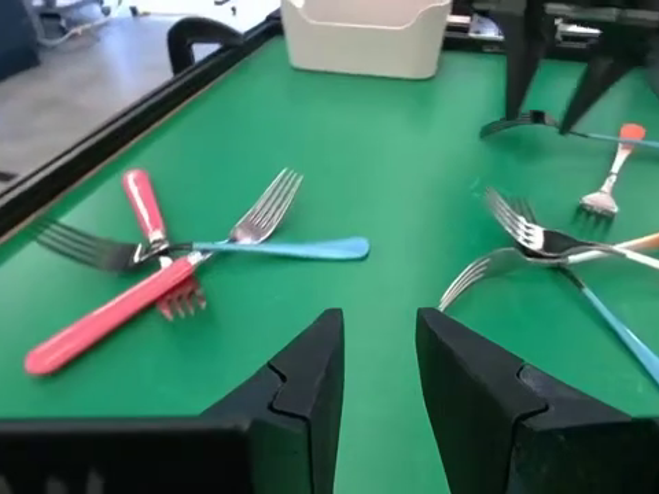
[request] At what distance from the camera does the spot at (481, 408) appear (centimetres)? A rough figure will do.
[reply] 7 centimetres.
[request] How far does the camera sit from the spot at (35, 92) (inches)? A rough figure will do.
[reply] It's about 103 inches away.
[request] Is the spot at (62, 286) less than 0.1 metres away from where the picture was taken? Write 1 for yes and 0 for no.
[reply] 0
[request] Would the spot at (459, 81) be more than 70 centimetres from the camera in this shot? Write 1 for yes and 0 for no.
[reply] 0
